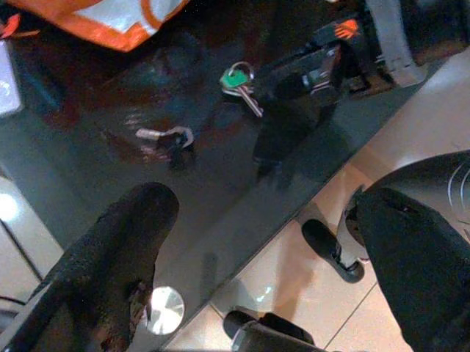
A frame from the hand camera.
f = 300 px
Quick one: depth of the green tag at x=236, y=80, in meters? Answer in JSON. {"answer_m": 0.254}
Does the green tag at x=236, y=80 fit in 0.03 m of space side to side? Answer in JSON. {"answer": true}
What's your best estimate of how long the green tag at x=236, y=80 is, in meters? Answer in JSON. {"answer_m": 0.024}
